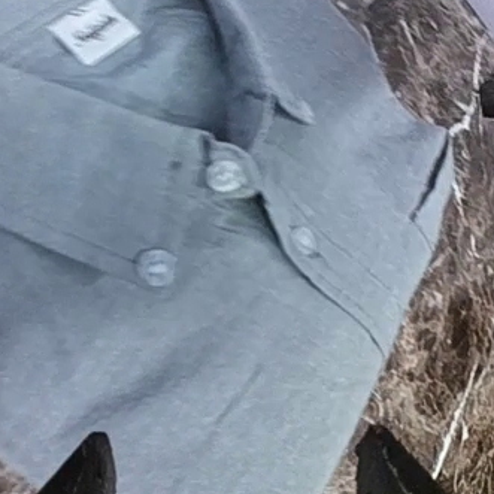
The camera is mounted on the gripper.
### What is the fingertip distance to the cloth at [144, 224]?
~0.087 m.

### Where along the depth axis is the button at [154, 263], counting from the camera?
~0.162 m.

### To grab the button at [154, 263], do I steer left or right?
Left.

